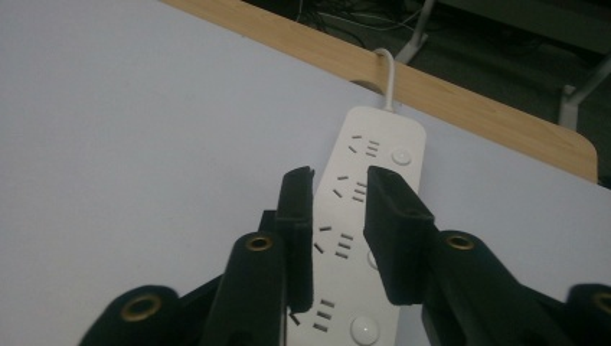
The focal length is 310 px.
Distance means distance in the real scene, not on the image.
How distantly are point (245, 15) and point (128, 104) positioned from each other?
21.4cm

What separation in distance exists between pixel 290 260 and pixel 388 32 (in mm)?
1714

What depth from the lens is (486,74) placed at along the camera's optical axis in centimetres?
139.6

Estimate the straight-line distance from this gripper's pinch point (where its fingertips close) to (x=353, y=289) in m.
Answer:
0.09

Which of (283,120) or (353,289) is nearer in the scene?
(353,289)

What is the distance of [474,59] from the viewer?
1455 mm

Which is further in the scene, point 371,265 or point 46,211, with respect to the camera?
point 46,211

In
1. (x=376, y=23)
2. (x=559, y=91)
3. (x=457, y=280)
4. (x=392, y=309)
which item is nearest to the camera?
(x=457, y=280)

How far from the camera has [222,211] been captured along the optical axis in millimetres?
228

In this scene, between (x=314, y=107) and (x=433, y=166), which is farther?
(x=314, y=107)

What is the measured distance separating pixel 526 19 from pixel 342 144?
4.253 ft

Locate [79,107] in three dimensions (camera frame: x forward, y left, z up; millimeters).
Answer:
(281, 203, 59)

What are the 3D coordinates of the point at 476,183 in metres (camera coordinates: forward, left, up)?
(0.262, -0.144, -0.009)

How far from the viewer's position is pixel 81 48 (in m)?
0.33

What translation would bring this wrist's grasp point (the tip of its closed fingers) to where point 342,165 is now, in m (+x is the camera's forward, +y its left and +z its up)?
(0.113, -0.018, 0.012)

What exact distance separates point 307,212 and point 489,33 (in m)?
1.85

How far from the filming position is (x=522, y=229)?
0.24m

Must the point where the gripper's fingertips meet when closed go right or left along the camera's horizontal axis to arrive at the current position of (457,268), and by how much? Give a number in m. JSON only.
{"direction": "right", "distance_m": 0.021}

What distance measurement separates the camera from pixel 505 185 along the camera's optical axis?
0.866 ft

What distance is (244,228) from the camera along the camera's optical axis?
0.22 metres

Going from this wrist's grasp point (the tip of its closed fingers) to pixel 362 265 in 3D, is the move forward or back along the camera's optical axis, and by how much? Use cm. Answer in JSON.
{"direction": "forward", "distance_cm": 7.0}

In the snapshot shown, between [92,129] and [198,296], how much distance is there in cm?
26.4

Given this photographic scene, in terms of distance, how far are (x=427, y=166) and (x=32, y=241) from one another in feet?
0.97

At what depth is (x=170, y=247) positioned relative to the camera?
21.0cm

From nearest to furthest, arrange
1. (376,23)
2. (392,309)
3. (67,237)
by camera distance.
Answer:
(392,309) < (67,237) < (376,23)

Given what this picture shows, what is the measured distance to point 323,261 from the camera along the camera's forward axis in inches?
7.15

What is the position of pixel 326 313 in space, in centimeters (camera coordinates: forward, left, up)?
(16.5, -1.1, -7.4)
